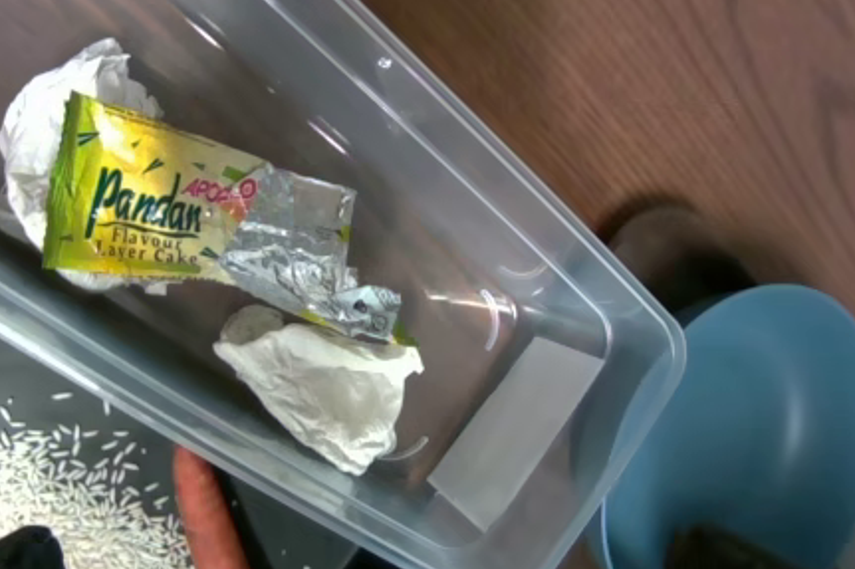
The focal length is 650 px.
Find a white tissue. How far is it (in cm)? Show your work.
Location: (324, 377)
Opposite edges: (217, 352), (398, 416)
Size in pixels = √((398 − 217)² + (416 − 352)²) = 192 px
Physical size ≈ 8.0 cm
Distance = focal length × physical size ÷ size in pixels = 650 × 8.0 ÷ 192 = 27.1 cm
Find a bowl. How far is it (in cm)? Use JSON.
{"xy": [756, 460], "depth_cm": 40.5}
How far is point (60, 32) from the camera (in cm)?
24.5
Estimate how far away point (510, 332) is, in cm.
33.2
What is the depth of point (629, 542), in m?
0.381
